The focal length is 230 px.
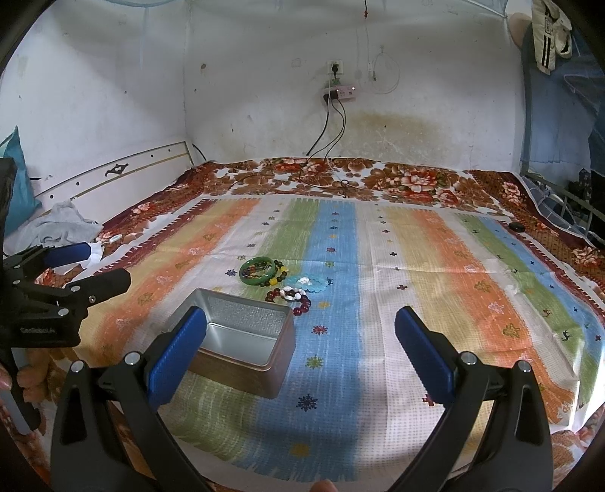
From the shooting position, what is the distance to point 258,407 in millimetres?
211

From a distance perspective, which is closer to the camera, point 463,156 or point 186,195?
point 186,195

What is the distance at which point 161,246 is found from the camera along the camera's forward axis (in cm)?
54.9

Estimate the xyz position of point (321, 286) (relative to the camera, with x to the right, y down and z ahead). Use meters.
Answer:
(0.034, 0.073, 0.407)

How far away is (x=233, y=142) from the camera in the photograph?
1273 millimetres

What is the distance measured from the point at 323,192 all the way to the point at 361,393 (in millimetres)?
797

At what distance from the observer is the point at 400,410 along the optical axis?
0.191 meters

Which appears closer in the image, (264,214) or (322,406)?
(322,406)

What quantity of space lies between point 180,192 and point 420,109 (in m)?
1.280

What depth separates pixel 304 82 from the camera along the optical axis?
3.382 ft

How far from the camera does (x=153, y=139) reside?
101.1cm

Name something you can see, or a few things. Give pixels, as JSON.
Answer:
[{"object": "green bangle", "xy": [258, 271]}]

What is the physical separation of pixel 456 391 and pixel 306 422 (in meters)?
0.204

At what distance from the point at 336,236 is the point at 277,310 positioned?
1.123 ft

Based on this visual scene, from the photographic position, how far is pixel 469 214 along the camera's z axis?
0.740 metres

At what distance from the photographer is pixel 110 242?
532mm

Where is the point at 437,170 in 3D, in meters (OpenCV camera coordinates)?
(0.668, -0.371, 0.964)
